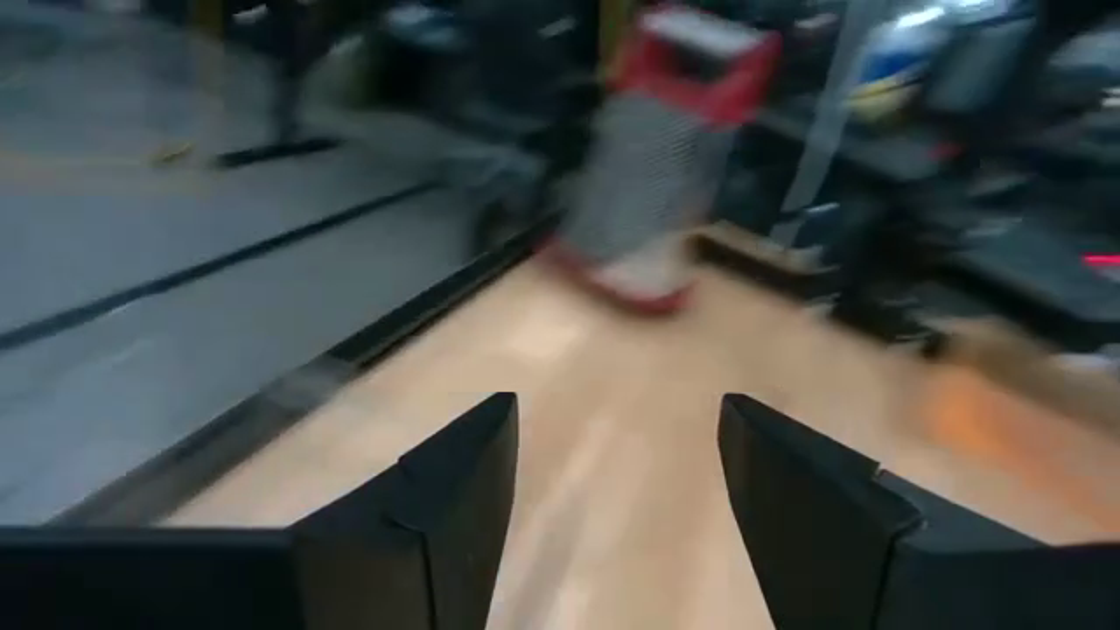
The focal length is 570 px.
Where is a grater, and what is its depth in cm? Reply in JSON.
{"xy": [657, 149], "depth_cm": 50.5}
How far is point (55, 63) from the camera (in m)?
2.93
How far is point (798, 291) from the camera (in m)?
0.70
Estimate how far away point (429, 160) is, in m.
3.29
